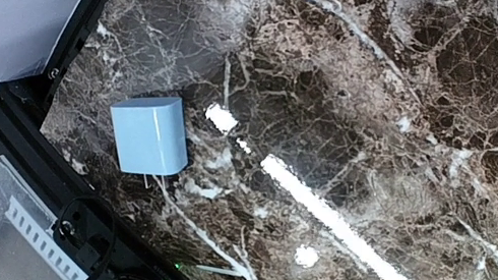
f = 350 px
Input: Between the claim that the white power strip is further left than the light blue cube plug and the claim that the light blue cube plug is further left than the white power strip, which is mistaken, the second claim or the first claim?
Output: The second claim.
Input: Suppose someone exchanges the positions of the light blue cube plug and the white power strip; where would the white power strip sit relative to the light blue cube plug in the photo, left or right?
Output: Right.
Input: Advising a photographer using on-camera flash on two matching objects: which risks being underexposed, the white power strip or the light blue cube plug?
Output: The white power strip.
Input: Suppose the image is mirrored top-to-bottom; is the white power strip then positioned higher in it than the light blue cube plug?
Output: Yes.
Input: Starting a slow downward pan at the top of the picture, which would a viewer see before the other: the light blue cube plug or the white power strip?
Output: The light blue cube plug.
